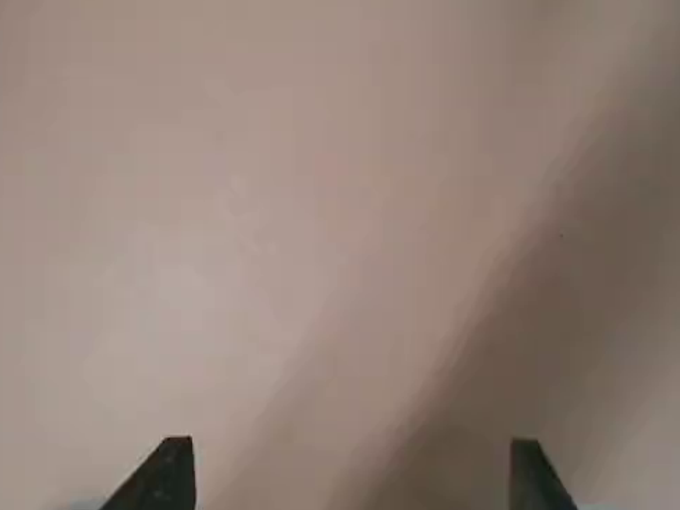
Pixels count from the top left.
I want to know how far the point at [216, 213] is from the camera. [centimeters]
59.0 cm
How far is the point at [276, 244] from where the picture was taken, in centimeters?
58.6 cm
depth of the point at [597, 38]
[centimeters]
55.3 cm
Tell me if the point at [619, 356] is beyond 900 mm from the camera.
no
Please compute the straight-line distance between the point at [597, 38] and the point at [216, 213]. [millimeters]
443 mm
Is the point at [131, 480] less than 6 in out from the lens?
yes
